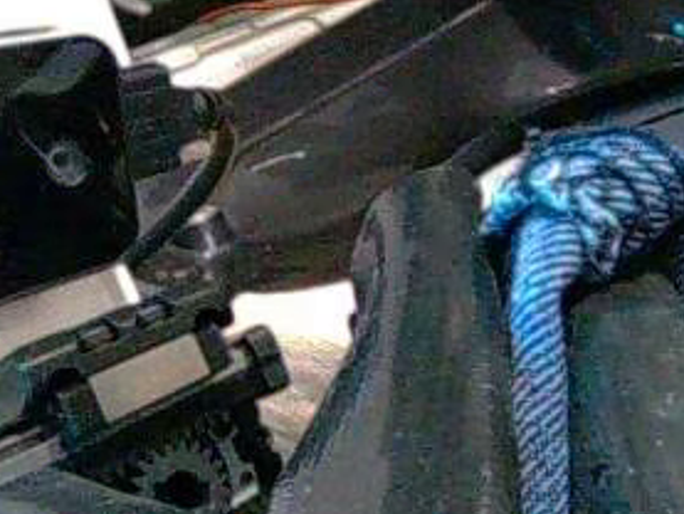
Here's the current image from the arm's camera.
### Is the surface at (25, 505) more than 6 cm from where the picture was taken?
Yes

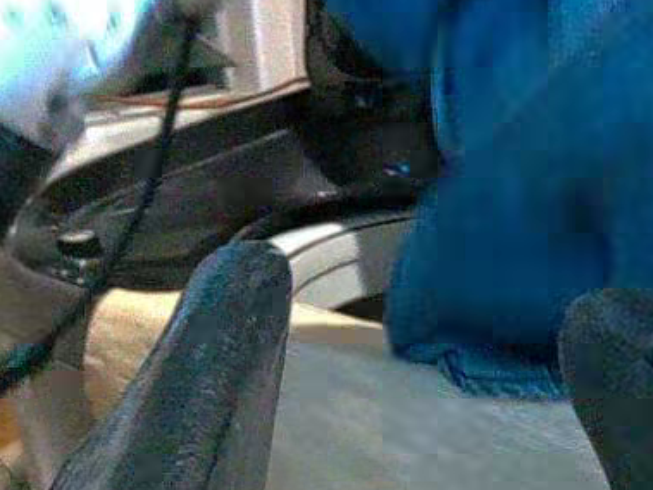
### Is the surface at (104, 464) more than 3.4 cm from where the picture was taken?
Yes

